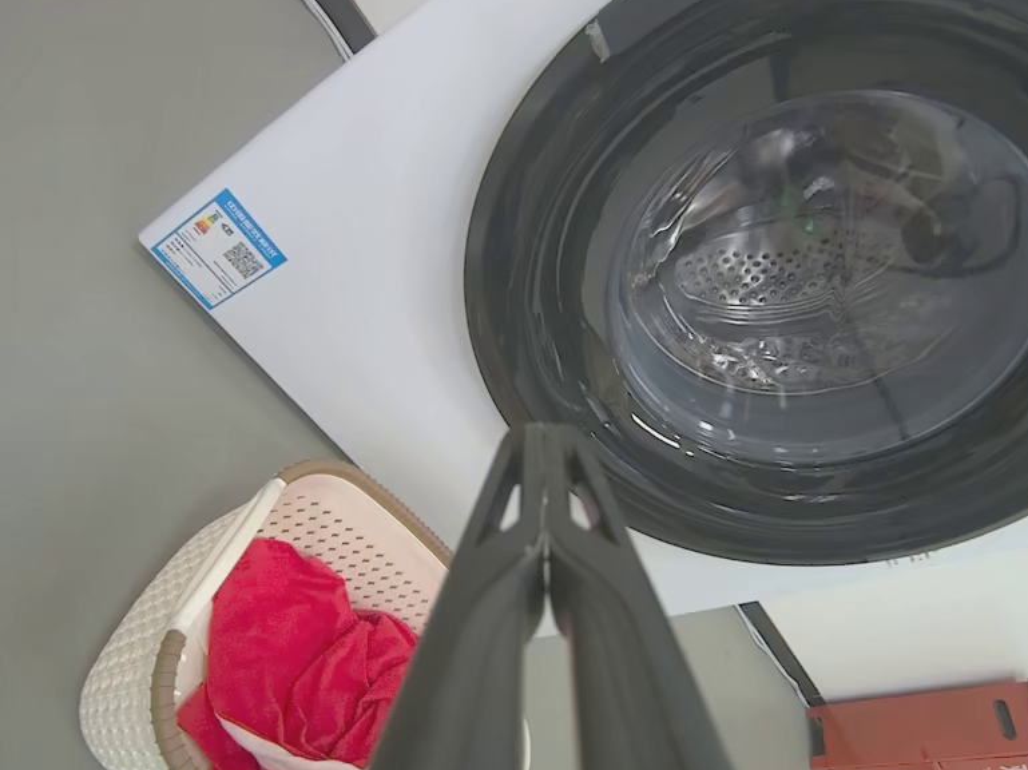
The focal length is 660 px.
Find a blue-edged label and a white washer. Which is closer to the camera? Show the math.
Blue-edged label: at (219, 250), depth ≈ 55.6 cm
White washer: at (345, 194), depth ≈ 49.6 cm
Comparison: 49.6 < 55.6
Closer: white washer
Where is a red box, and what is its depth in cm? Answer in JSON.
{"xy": [939, 758], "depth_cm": 119.2}
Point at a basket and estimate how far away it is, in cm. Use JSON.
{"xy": [321, 508], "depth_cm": 53.2}
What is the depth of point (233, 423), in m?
0.608
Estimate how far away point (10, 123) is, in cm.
53.9
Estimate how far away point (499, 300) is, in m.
0.493
